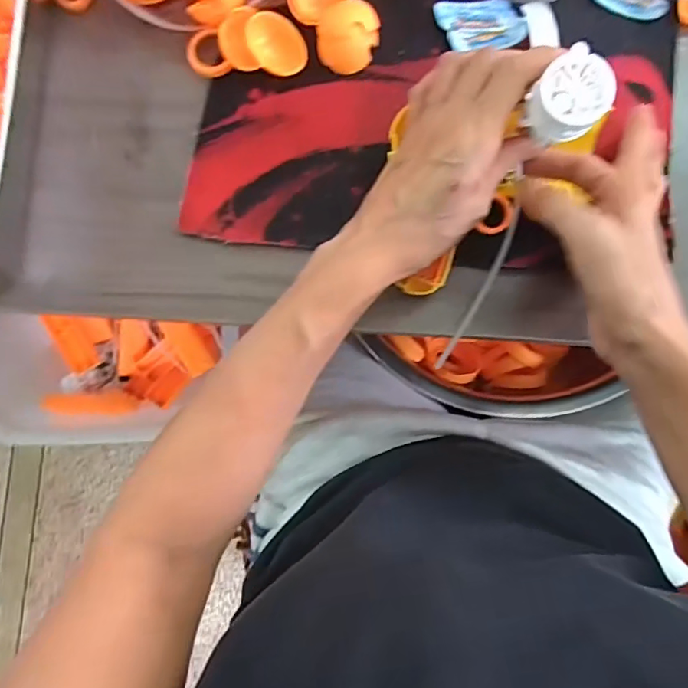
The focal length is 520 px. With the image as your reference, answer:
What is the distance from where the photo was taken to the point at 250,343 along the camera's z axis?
286 millimetres

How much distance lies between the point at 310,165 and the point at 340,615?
0.911ft

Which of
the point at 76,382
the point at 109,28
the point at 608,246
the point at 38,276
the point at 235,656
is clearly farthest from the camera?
the point at 76,382

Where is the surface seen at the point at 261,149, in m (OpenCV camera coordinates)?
(-0.057, -0.136, 0.362)

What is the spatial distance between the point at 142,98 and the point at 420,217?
23.0 centimetres

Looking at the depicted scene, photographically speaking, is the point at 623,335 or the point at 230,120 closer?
the point at 623,335

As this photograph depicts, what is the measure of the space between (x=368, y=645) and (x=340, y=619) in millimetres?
16

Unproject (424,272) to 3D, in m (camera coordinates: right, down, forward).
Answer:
(0.051, -0.045, 0.322)

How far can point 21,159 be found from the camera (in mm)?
358

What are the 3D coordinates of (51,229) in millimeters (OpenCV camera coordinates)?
(-203, -80, 360)

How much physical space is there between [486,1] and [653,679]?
40.3 centimetres

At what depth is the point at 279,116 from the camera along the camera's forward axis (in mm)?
366

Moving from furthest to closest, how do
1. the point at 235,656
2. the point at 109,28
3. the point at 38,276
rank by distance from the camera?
the point at 109,28, the point at 38,276, the point at 235,656

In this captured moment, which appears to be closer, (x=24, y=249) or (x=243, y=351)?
(x=243, y=351)

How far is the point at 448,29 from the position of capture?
14.15 inches

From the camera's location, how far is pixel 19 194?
35.7cm

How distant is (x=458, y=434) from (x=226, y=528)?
8.81 inches

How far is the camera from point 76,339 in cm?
59.9

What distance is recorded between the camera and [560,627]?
0.194 meters

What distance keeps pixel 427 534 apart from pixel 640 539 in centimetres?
18.0

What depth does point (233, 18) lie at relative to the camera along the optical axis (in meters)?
0.344

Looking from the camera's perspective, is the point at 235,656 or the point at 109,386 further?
the point at 109,386

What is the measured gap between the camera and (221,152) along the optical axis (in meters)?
0.361
